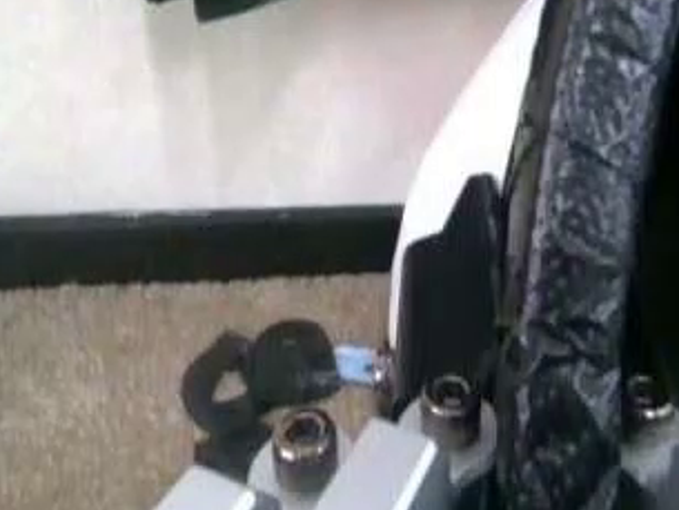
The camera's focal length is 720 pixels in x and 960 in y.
Input: How far apart, point to point, are the spot at pixel (490, 468) and the spot at pixel (7, 36)? Use cm. Round it.
Output: roughly 44 cm
Input: Which is at less depth: the spot at pixel (490, 468) or the spot at pixel (25, 491)?
Output: the spot at pixel (490, 468)
Input: How far off is the spot at pixel (168, 83) from whoever took this picture? Use cm. Round it.
Output: roughly 49 cm
Input: From where this photo was taken, how far away is the spot at pixel (232, 395)? Use cm. Round it.
Output: roughly 53 cm
